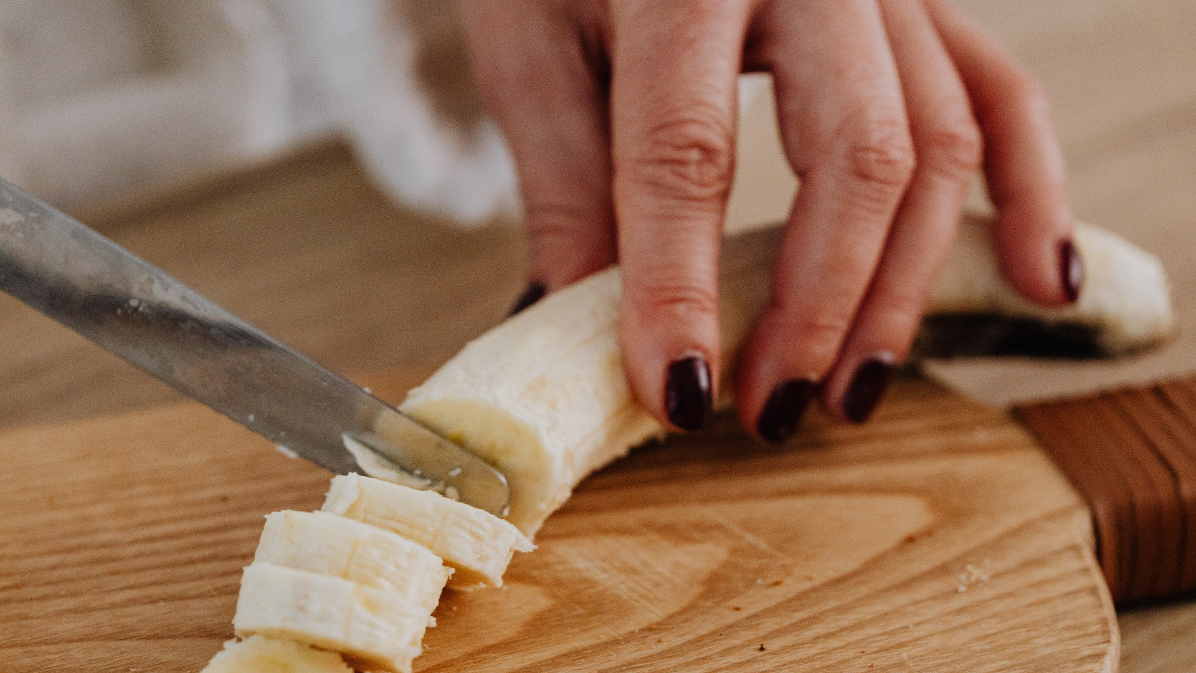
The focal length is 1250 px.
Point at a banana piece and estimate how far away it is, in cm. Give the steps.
Location: (595, 414)
Endpoints: (379, 432), (1157, 265)
Apparent size = √((1157 - 379)² + (432 - 265)²) = 796 px
Real size ≈ 12.9 cm
Depth = focal length × real size / apparent size = 1250 × 12.9 / 796 = 20.3 cm
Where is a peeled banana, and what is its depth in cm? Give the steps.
Location: (557, 441)
Endpoints: (206, 671), (1103, 232)
Apparent size = √((1103 - 206)² + (671 - 232)²) = 999 px
Real size ≈ 15.0 cm
Depth = focal length × real size / apparent size = 1250 × 15.0 / 999 = 18.8 cm
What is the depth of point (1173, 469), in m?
0.209
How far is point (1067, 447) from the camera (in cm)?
21.6
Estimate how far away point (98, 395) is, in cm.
26.5
